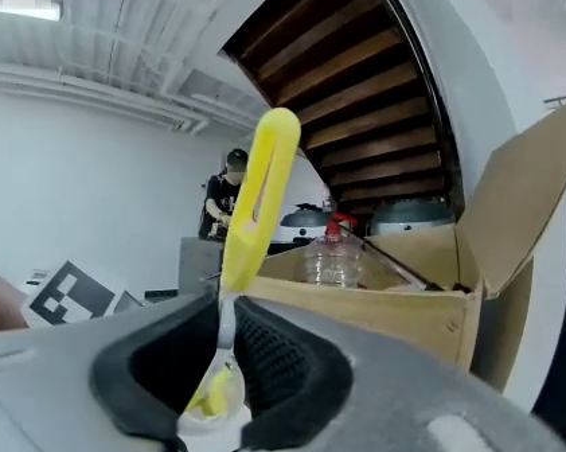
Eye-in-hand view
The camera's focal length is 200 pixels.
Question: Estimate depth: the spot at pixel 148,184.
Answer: 1.98 m

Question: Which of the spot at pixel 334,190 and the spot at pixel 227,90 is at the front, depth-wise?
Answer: The spot at pixel 227,90

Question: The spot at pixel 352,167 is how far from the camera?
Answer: 2.16 m

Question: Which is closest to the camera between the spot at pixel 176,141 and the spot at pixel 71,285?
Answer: The spot at pixel 71,285

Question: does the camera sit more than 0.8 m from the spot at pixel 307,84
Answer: Yes

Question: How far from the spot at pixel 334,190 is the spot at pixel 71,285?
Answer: 2.52 m

